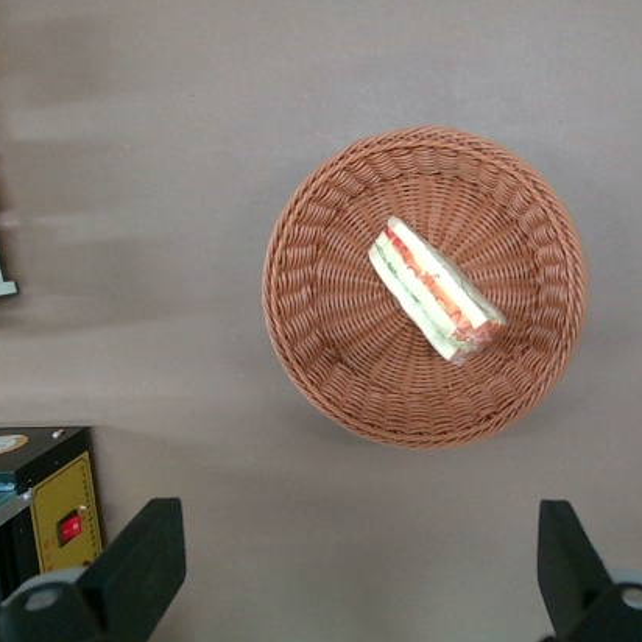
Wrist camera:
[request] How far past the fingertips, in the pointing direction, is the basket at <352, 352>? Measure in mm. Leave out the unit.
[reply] 438
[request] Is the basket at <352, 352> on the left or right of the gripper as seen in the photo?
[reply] left
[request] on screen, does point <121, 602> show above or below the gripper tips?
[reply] below
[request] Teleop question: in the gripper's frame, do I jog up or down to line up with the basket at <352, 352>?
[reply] down
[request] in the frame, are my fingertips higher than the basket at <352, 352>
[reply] no
